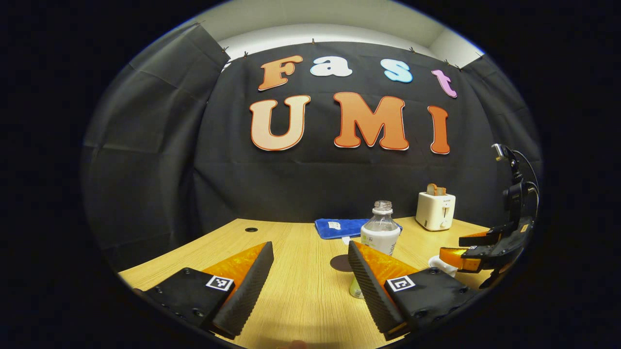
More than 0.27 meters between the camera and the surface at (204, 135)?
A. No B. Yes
B

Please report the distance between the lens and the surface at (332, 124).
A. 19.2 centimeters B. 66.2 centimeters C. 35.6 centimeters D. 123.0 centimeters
B

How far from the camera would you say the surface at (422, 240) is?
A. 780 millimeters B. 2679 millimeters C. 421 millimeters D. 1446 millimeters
C

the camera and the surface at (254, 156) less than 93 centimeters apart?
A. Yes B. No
A

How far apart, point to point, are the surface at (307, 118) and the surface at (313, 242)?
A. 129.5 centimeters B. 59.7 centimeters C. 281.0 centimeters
B

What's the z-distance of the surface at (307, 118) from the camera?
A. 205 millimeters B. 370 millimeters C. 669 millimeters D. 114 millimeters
C

